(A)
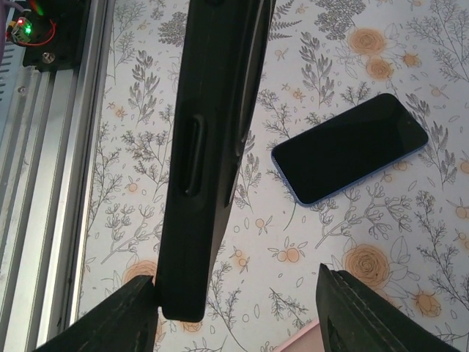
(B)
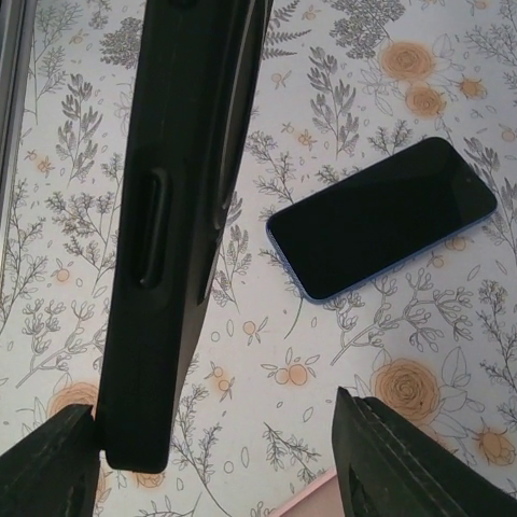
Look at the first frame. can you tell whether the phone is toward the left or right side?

right

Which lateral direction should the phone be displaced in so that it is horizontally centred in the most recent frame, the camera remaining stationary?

left

